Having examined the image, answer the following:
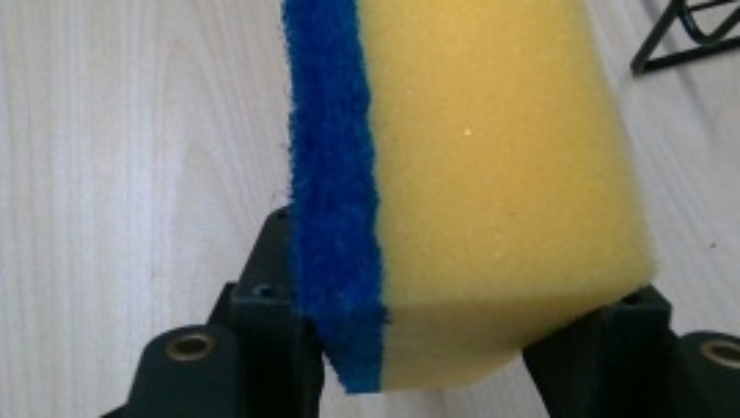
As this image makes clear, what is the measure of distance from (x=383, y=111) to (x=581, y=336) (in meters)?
0.039

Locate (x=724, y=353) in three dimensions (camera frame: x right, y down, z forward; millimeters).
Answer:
(41, 17, 70)

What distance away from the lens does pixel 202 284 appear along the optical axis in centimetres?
18.9

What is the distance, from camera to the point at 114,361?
182mm

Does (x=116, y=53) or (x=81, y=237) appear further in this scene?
(x=116, y=53)

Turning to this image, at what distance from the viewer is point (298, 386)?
7.5 centimetres

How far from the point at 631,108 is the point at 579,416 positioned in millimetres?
153

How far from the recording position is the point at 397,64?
0.062 metres

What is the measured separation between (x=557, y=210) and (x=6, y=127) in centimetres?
21.2

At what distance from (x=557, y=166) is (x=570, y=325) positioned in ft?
0.084

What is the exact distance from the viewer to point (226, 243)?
0.193 meters

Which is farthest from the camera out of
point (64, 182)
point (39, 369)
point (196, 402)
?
point (64, 182)

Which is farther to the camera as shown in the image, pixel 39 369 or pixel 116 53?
pixel 116 53

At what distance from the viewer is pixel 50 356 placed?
184 mm

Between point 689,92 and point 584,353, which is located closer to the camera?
point 584,353

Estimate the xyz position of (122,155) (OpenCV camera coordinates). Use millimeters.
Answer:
(-86, -19, 205)

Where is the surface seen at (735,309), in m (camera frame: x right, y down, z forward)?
(0.110, 0.030, 0.180)

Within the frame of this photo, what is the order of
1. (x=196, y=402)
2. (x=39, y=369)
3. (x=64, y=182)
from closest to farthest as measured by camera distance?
1. (x=196, y=402)
2. (x=39, y=369)
3. (x=64, y=182)

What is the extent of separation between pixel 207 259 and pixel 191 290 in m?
0.011

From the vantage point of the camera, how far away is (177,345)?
0.231ft

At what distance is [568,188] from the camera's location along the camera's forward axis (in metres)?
0.062

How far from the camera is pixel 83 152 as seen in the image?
20.6 centimetres
